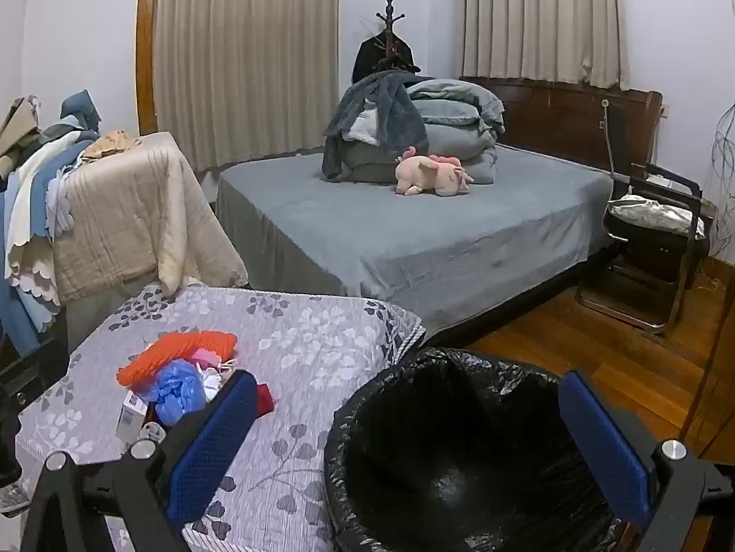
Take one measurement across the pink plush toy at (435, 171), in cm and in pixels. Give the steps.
Actual span ≈ 27.9 cm
Edges: (395, 170), (465, 173)
Apparent span = √((465 − 395)² + (173 − 170)²) = 70 px
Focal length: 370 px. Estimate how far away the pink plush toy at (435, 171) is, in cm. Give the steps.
Distance = focal length × actual span / apparent span = 370 × 27.9 / 70 = 147.5 cm
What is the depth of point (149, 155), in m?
0.598
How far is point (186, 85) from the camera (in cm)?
193.0
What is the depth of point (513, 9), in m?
2.131
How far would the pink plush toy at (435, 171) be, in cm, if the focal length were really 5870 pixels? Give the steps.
Distance = focal length × actual span / apparent span = 5870 × 27.9 / 70 = 2339.6 cm
